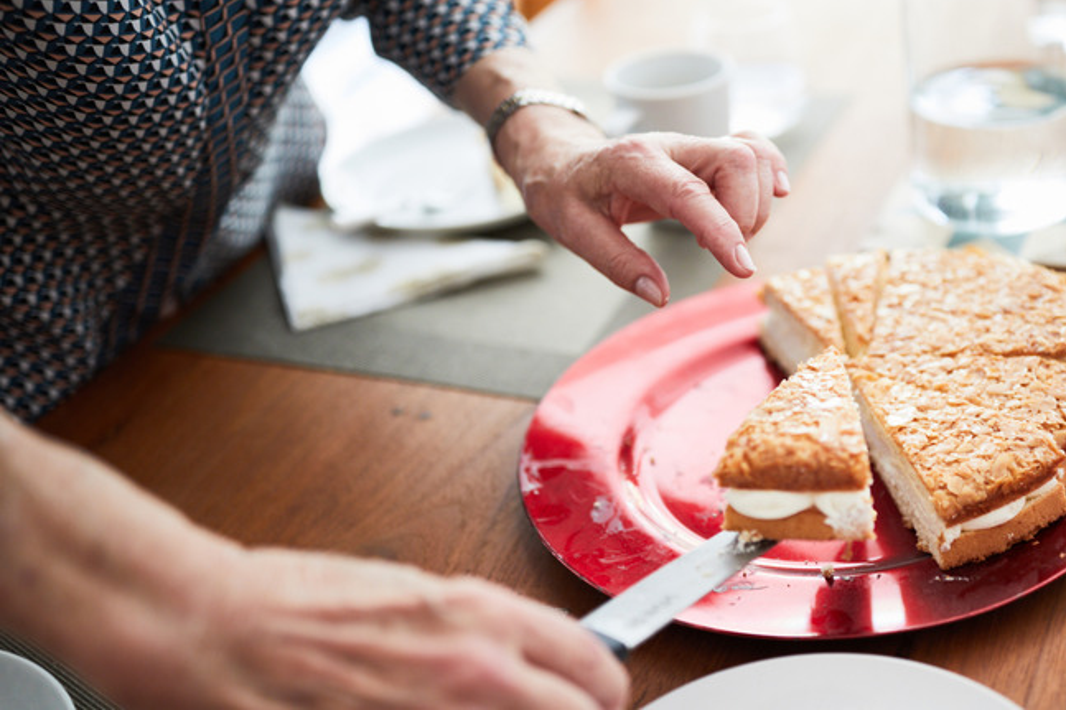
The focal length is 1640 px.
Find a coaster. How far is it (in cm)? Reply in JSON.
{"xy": [1038, 244], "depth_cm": 96.4}
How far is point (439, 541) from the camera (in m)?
0.837
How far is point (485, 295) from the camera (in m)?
1.041
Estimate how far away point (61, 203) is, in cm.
93.4
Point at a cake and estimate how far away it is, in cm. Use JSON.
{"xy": [964, 384], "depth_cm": 81.1}
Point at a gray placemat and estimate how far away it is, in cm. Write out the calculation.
Position in the image: (478, 313)
Endpoints: (162, 343), (844, 106)
Apparent size = √((844 − 162)² + (343 − 106)²) = 722 px
Actual size ≈ 44.6 cm
Depth = focal length × actual size / apparent size = 1640 × 44.6 / 722 = 101.3 cm
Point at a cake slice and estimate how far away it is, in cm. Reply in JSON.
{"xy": [1002, 318], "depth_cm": 85.2}
